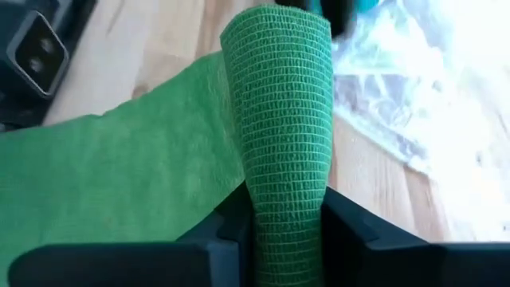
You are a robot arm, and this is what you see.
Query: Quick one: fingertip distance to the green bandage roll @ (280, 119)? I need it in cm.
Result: 4 centimetres.
